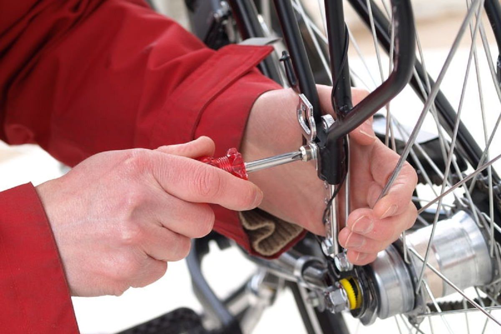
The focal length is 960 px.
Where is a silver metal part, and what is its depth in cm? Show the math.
Pixel: (444, 259)
Edges: (375, 292), (486, 239)
Span in pixels = √((486 − 375)² + (292 − 239)²) = 123 px
Real span ≈ 8.2 cm
Distance from the camera = focal length × real span ÷ span in pixels = 960 × 8.2 ÷ 123 = 64.0 cm
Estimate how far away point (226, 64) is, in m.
0.734
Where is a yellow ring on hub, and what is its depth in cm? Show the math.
Pixel: (349, 293)
Edges: (343, 278), (355, 308)
Span in pixels = √((355 − 343)² + (308 − 278)²) = 32 px
Real span ≈ 2.1 cm
Distance from the camera = focal length × real span ÷ span in pixels = 960 × 2.1 ÷ 32 = 63.0 cm
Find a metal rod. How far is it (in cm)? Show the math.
Pixel: (273, 161)
Edges: (245, 168), (302, 154)
Span in pixels = √((302 − 245)² + (168 − 154)²) = 59 px
Real span ≈ 3.5 cm
Distance from the camera = focal length × real span ÷ span in pixels = 960 × 3.5 ÷ 59 = 56.9 cm
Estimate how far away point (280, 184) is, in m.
0.723
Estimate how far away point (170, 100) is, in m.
0.734
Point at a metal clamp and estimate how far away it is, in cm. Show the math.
Pixel: (306, 118)
Edges: (301, 93), (311, 142)
Span in pixels = √((311 − 301)² + (142 − 93)²) = 50 px
Real span ≈ 3.1 cm
Distance from the camera = focal length × real span ÷ span in pixels = 960 × 3.1 ÷ 50 = 59.5 cm
